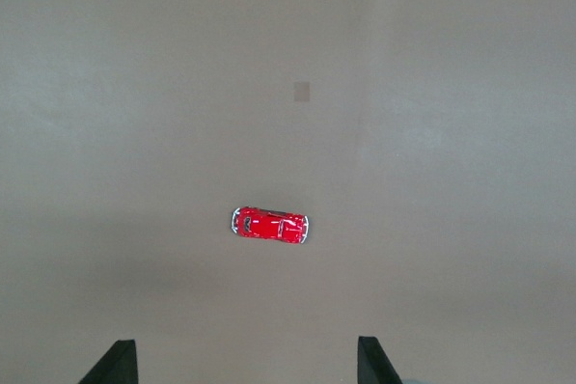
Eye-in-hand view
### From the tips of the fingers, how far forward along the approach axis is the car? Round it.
Roughly 40 cm.

